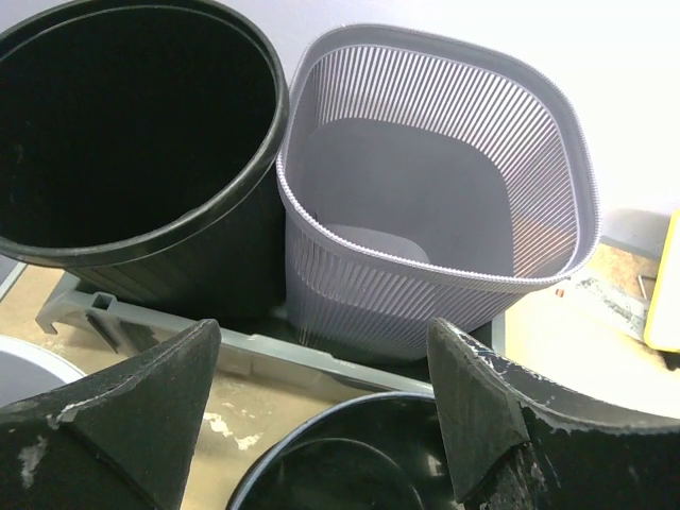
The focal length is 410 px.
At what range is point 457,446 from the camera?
0.110 meters

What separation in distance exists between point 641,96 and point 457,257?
1.063 feet

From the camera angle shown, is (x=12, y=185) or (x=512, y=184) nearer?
(x=12, y=185)

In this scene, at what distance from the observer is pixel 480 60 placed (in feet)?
1.312

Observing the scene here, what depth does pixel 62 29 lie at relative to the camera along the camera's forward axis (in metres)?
0.322

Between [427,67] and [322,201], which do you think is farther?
[322,201]

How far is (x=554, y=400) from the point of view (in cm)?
7.7

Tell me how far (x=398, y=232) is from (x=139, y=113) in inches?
14.82

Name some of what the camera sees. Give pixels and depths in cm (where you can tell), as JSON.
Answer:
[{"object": "black round bin", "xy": [129, 128], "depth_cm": 40.0}, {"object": "grey mesh basket", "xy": [425, 191]}]

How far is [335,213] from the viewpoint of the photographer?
598mm

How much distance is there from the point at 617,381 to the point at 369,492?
1.360 ft

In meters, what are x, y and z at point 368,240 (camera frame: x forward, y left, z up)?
(0.618, -0.034, 0.027)

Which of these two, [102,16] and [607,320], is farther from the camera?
[607,320]

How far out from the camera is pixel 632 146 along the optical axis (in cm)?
59.9

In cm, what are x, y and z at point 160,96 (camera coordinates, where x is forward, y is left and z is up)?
(39.3, 17.7, 15.6)

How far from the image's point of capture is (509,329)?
60.1 cm

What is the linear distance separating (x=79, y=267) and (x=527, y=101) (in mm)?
401

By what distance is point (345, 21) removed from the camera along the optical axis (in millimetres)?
543
